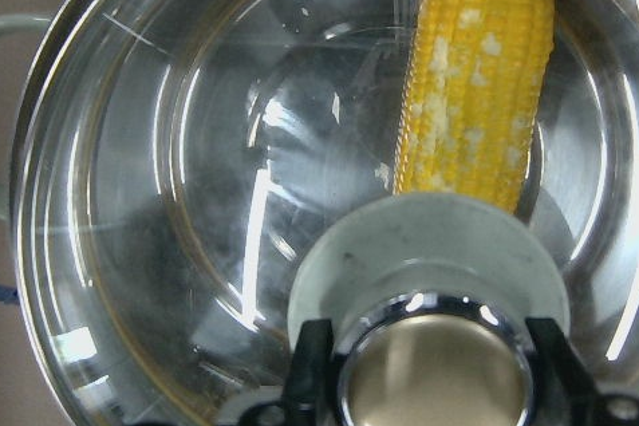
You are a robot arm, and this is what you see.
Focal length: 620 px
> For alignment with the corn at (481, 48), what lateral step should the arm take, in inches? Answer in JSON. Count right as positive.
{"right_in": 0.9}
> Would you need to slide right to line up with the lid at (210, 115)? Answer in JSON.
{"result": false}
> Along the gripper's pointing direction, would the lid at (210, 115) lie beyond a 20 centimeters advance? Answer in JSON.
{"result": false}
